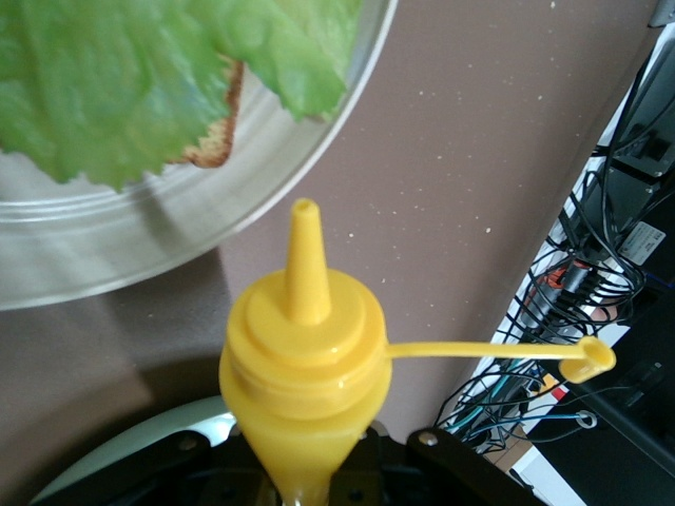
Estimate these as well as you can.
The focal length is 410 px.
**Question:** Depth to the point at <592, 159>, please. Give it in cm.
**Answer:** 42.6 cm.

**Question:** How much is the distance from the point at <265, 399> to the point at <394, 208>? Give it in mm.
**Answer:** 189 mm.

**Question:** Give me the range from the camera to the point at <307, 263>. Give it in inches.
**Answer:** 3.5 in.

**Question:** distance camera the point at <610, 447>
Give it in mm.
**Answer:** 784 mm.

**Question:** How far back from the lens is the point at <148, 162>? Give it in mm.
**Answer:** 119 mm.

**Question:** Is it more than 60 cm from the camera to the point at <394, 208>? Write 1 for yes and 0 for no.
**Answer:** 0

